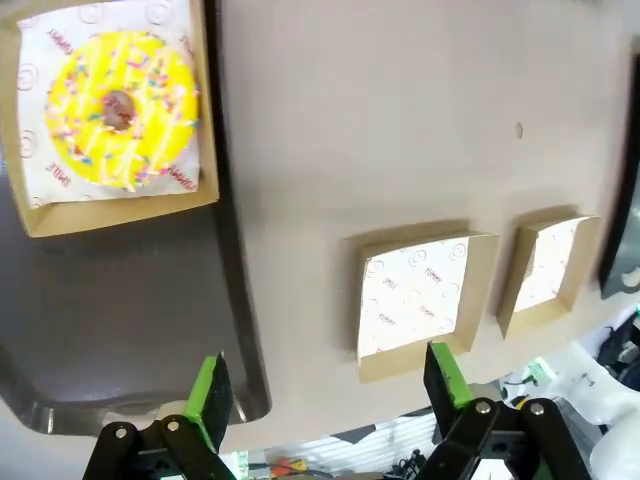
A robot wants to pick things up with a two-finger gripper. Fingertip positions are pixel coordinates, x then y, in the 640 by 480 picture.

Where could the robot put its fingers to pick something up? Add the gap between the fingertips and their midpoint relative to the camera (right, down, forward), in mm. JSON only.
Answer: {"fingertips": [[376, 229], [379, 261]], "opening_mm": 30, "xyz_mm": [48, 1, 288]}

